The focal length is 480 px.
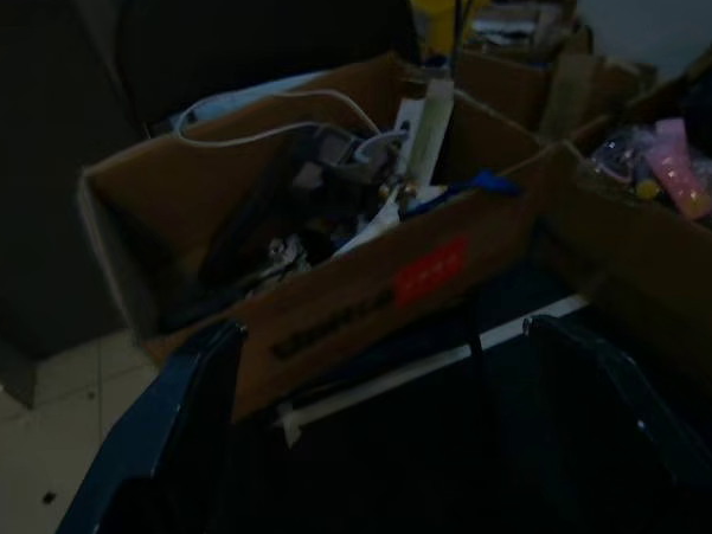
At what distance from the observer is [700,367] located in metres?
0.862

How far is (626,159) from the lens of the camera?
79.5 cm

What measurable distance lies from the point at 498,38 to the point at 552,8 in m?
0.145

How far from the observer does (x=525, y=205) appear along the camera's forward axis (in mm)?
559

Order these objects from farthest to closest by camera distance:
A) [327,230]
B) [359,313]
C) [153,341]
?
[327,230], [359,313], [153,341]

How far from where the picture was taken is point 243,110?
0.648m

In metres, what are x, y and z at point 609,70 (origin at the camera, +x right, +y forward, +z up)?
(0.572, 1.097, 0.444)

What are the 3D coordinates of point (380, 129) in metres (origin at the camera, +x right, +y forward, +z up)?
(0.038, 0.748, 0.211)

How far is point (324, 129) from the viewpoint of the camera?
600 millimetres

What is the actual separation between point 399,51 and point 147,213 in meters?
0.430

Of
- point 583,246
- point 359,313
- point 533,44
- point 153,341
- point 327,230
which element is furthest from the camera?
point 533,44

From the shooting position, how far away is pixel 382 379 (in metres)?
1.000

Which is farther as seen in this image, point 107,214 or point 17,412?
point 17,412

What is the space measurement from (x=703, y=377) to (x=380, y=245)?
75.9cm

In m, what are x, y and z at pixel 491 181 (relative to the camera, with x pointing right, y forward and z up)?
(0.136, 0.491, 0.086)

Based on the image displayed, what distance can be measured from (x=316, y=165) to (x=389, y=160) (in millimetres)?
98

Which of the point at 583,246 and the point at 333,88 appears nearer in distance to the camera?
the point at 333,88

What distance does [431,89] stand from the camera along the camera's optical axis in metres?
0.634

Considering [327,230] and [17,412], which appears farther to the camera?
[17,412]

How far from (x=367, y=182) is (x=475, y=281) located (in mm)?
187

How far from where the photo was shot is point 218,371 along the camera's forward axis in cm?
8.8

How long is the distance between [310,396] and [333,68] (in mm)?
625

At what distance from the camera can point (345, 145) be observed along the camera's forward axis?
58.8 centimetres
